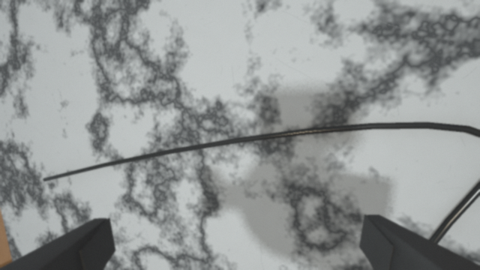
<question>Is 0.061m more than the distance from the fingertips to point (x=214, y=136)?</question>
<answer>no</answer>
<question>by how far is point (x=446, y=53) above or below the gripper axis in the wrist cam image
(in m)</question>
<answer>up: 0.077m</answer>
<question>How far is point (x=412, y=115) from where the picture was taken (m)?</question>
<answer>approx. 0.163m</answer>
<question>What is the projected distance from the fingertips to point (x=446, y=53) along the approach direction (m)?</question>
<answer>approx. 0.082m</answer>
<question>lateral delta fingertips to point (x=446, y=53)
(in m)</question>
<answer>right: 0.143m</answer>
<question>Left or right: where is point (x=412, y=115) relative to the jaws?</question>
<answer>right</answer>
